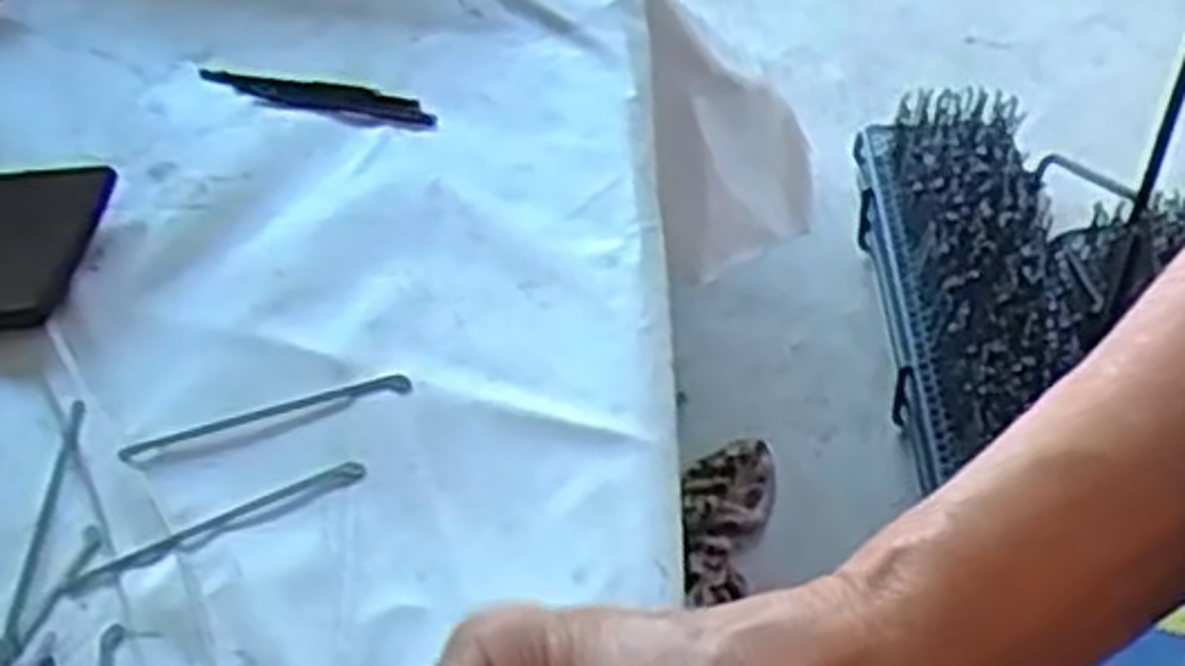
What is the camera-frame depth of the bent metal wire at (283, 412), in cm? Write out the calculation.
Edge pixels: (118, 454), (410, 380)
Physical size across the line of sight ≈ 11.7 cm
Size in the image = √((410 − 118)² + (454 − 380)²) = 301 px
Focal length ≈ 1410 px
Depth = focal length × physical size ÷ size in the image = 1410 × 11.7 ÷ 301 = 54.8 cm
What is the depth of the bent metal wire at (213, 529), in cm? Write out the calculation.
Edge pixels: (63, 586), (364, 466)
Physical size across the line of sight ≈ 11.9 cm
Size in the image = √((364 − 63)² + (586 − 466)²) = 324 px
Depth = focal length × physical size ÷ size in the image = 1410 × 11.9 ÷ 324 = 51.8 cm
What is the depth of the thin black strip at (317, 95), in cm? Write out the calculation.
Edge pixels: (201, 77), (433, 115)
Physical size across the line of sight ≈ 11.3 cm
Size in the image = √((433 − 201)² + (115 − 77)²) = 235 px
Depth = focal length × physical size ÷ size in the image = 1410 × 11.3 ÷ 235 = 67.8 cm
